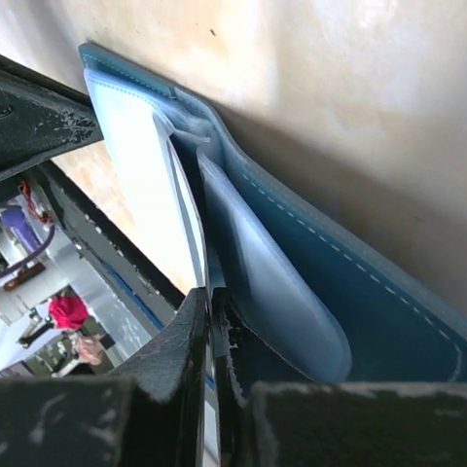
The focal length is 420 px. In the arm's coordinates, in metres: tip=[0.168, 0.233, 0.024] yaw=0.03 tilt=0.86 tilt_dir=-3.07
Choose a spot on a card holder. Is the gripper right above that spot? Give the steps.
Card holder: pixel (413, 342)
Spot straight below the gripper: (244, 270)
Error right in the picture ≈ 0.058 m
Error up in the picture ≈ 0.044 m (measured parallel to the ground, though from here the point appears below the landing spot)
Picture right, in the arm's axes = (cos(yaw), sin(yaw)) = (cos(0.03), sin(0.03)) = (1.000, 0.030)
Picture up, in the arm's axes = (-sin(yaw), cos(yaw)) = (-0.030, 1.000)
Move = error right × picture right + error up × picture up = 0.058 × (1.000, 0.030) + 0.044 × (-0.030, 1.000) = (0.057, 0.046) m
Goal = tip + move = (0.168, 0.233) + (0.057, 0.046) = (0.225, 0.279) m
Length of the move = √(0.057² + 0.046²) = 0.073 m
Lined up (within 0.02 m)? 0.073 ≥ 0.02, so no
